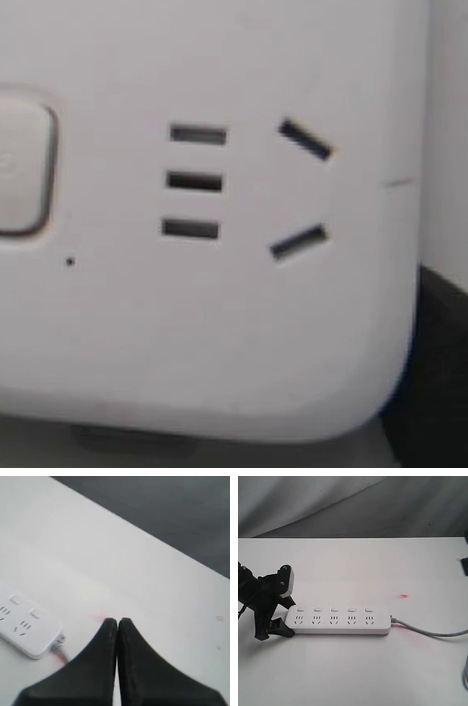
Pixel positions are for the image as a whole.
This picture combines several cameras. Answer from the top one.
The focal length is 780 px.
The power strip at (161, 201) appears at a camera distance of 9.9 cm.
The distance between the lens and the point at (104, 320) is 9.8 cm.
The distance from the camera to the point at (451, 261) is 13.8 cm.
The point at (403, 243) lies at roughly 10.3 cm from the camera.
Of the point at (150, 317) and the point at (298, 460), the one in front from the camera's view is the point at (150, 317).
The distance separating the point at (204, 14) and the point at (150, 317) is roughly 4.0 cm.
